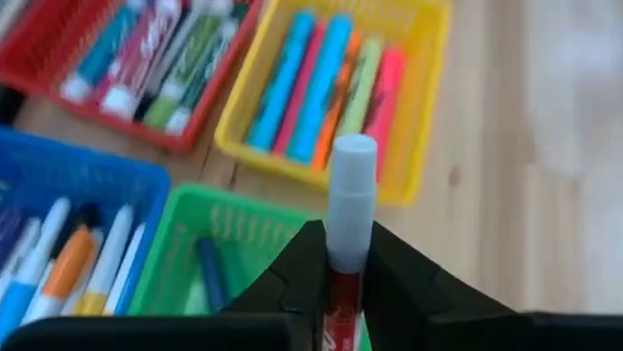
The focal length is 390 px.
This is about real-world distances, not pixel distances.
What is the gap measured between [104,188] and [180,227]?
0.174 feet

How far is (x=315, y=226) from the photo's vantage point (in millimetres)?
102

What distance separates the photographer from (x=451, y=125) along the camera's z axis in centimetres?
29.9

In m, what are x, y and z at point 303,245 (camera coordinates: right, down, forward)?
(-0.002, 0.016, 0.087)

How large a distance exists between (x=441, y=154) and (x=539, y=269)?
10.5 cm

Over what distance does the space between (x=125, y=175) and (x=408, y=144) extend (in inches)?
6.32

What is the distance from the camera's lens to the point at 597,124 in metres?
0.32

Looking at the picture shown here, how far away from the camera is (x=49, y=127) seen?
0.25 meters

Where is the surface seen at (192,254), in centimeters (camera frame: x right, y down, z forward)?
(-7.1, 4.7, 22.8)

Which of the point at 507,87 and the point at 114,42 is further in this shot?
the point at 507,87

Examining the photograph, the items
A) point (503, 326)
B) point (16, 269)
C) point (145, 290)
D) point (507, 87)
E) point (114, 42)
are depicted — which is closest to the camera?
point (503, 326)

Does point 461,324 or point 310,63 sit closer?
point 461,324

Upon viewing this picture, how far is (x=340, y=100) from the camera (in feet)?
0.89

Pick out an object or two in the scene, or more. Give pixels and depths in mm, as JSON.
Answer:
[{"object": "blue marker", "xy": [211, 275], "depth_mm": 224}]

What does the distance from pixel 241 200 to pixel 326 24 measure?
0.15 m

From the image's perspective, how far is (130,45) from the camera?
25.1 centimetres

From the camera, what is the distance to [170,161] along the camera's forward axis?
0.833 feet

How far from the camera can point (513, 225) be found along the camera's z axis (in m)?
0.28
